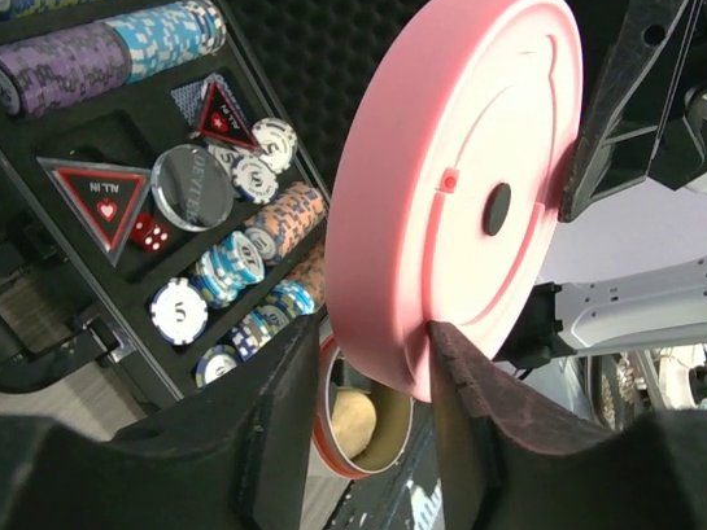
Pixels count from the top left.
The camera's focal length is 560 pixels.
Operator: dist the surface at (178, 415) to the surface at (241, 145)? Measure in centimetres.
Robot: I get 35.8 cm.
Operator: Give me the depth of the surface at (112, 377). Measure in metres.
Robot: 0.368 m, roughly.
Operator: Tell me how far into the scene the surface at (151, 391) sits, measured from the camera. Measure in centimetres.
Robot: 35.3 cm.
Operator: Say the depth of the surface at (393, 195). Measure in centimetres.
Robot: The surface at (393, 195) sits about 11.9 cm away.
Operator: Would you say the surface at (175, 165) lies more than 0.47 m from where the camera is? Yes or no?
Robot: no
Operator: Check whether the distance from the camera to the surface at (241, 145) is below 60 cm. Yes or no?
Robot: yes
